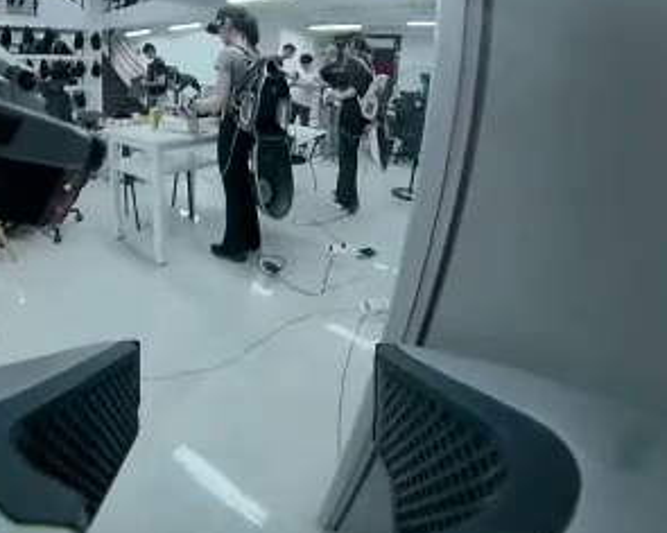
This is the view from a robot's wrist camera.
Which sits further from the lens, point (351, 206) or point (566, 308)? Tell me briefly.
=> Point (351, 206), I'd say.
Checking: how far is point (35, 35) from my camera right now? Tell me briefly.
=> I'd say 8.0 ft.
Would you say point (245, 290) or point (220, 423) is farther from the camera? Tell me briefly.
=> Point (245, 290) is more distant.
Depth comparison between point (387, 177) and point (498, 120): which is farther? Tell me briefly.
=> Point (387, 177).
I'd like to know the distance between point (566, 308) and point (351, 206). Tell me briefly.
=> The distance is about 9.6 ft.
